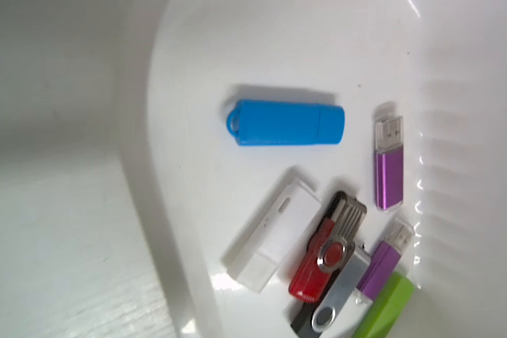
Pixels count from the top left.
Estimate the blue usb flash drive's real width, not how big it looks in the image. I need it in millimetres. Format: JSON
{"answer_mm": 17}

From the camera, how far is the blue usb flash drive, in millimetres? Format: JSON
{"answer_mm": 147}

